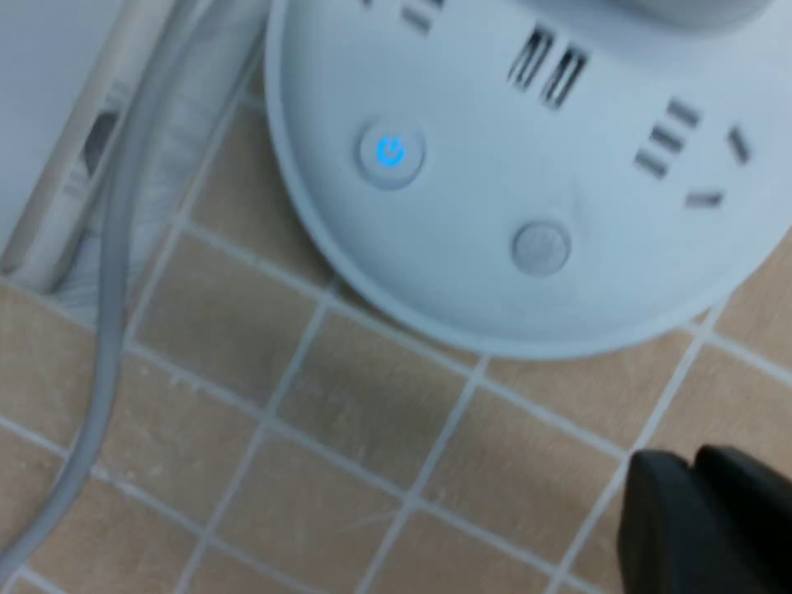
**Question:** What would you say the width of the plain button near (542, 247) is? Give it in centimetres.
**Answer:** 1.3 cm

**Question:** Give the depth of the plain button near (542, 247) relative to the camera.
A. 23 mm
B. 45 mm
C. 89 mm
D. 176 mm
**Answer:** D. 176 mm

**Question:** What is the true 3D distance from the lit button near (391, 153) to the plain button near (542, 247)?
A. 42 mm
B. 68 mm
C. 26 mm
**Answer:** A. 42 mm

